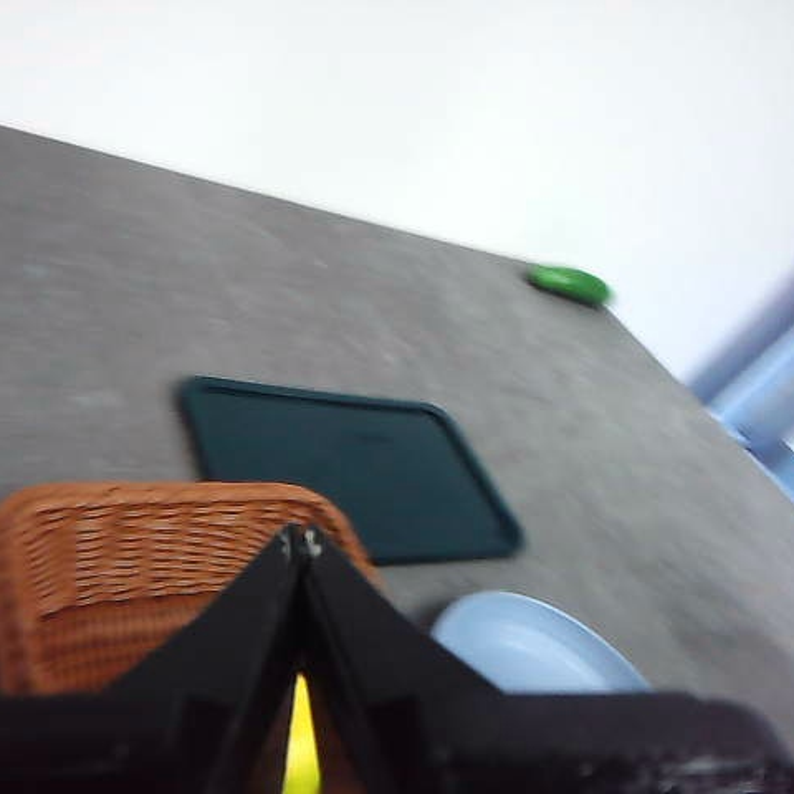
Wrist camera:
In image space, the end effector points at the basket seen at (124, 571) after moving down.
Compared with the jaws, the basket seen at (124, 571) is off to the left.
